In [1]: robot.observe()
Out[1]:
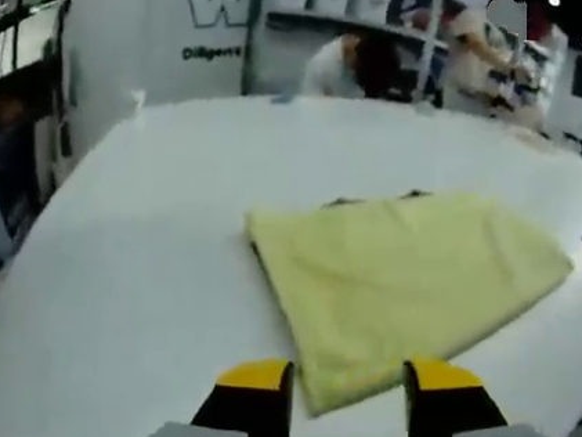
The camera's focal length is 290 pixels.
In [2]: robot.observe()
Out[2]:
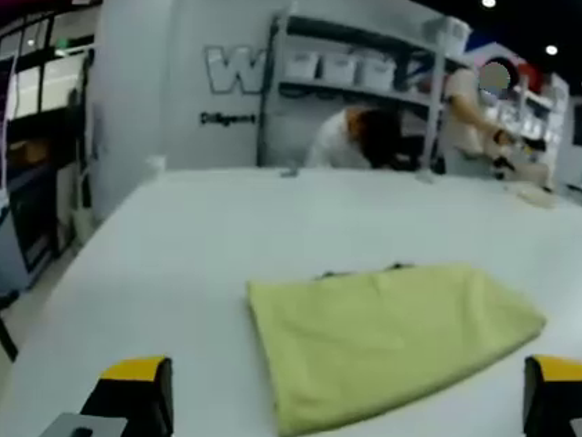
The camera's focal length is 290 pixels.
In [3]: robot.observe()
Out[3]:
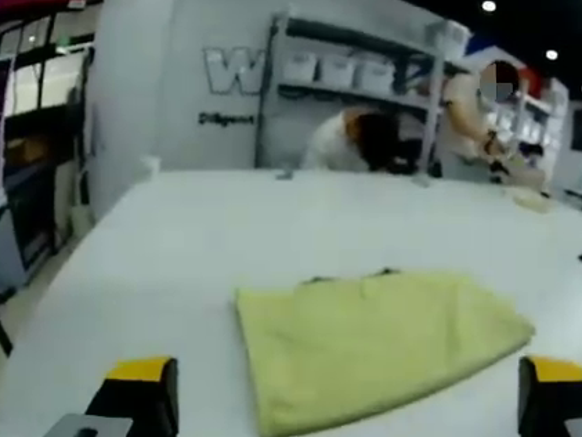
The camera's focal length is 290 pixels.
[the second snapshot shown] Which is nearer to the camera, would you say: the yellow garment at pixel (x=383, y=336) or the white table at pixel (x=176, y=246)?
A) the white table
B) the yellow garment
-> B
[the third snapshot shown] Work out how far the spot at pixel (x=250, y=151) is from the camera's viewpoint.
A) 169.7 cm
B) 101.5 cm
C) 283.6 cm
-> C
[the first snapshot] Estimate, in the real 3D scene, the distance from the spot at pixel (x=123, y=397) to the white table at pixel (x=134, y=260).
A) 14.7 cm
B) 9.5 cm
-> A
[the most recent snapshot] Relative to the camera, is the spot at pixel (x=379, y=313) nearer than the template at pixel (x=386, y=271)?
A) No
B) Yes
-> B
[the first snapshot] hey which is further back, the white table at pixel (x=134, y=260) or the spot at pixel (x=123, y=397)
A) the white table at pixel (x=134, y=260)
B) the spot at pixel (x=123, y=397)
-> A
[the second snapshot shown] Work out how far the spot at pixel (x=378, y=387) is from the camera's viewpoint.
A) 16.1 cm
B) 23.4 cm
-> B
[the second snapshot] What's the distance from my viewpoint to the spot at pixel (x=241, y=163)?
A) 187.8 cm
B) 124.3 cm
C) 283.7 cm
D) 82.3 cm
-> C
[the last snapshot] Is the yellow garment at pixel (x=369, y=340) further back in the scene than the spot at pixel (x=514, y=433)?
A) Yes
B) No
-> A
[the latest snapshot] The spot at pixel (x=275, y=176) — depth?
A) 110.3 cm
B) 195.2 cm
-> A
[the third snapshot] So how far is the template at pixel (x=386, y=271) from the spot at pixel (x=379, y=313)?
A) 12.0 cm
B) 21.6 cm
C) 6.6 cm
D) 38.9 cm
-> A
